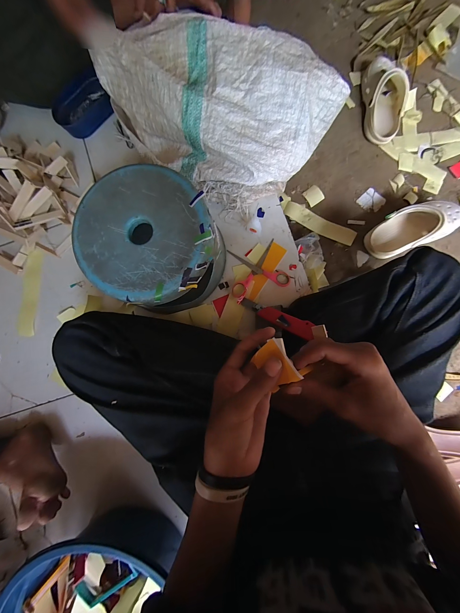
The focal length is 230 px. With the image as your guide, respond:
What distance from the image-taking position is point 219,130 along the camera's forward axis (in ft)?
1.302

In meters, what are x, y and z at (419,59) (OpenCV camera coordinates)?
(0.557, -0.726, 0.673)

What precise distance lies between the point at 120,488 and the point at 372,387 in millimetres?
593

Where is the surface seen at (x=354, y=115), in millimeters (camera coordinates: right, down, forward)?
(361, -551, 662)

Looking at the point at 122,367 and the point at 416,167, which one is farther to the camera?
the point at 416,167

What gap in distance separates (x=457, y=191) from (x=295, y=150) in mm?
554

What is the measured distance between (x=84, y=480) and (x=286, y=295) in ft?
2.060

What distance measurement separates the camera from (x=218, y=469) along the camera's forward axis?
22.9 cm

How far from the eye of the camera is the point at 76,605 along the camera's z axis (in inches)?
17.74

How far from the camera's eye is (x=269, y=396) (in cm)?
29.6

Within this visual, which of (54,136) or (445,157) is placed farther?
(445,157)

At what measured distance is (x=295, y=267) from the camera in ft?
1.669

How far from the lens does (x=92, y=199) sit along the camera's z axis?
1.226ft

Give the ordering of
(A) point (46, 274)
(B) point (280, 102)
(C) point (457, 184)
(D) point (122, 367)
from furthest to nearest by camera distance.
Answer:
1. (C) point (457, 184)
2. (A) point (46, 274)
3. (B) point (280, 102)
4. (D) point (122, 367)

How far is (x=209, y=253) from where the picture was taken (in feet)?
1.240

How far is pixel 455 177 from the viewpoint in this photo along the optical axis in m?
0.645

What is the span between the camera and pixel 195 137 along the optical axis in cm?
40.5

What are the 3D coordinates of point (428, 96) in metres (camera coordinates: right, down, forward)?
(0.579, -0.615, 0.670)

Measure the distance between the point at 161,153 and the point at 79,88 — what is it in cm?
28.8

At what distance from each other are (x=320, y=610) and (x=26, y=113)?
99.1cm

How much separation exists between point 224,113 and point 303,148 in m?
0.164

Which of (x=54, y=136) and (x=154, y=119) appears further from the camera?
(x=54, y=136)

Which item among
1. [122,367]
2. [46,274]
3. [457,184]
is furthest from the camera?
[457,184]
